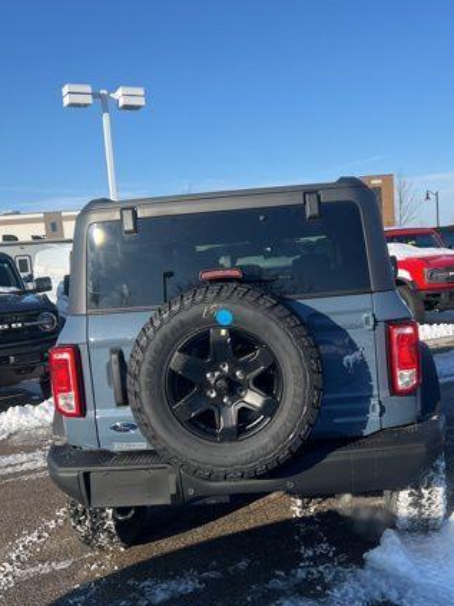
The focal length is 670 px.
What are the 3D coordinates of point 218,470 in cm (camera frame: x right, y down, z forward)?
(-4, 76, 299)

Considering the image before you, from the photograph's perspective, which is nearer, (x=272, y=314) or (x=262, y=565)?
(x=272, y=314)

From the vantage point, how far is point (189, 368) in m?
3.03

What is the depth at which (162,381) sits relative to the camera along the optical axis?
3008mm

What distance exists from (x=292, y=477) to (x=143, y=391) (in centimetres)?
80

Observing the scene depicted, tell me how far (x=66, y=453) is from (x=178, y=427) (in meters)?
0.78

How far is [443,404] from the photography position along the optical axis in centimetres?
663

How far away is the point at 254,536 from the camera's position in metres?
3.90

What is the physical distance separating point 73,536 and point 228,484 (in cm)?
165

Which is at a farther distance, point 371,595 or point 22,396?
point 22,396

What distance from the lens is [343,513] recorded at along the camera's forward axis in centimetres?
408

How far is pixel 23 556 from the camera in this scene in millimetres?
3970

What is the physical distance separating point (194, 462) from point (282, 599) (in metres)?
0.83

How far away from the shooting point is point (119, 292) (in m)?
3.44

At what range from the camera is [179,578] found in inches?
137

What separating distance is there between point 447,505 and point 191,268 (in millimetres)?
2128

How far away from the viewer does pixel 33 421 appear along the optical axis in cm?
729

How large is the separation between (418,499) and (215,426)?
1.29m

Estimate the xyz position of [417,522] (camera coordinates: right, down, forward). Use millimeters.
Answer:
(1048, 1206, 3551)

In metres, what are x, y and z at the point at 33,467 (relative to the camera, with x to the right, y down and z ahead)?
(-1.64, 1.40, 5.70)

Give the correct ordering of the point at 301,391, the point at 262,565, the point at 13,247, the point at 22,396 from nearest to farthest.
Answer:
1. the point at 301,391
2. the point at 262,565
3. the point at 22,396
4. the point at 13,247

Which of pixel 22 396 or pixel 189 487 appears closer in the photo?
pixel 189 487

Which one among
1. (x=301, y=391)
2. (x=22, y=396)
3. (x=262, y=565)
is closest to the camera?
(x=301, y=391)
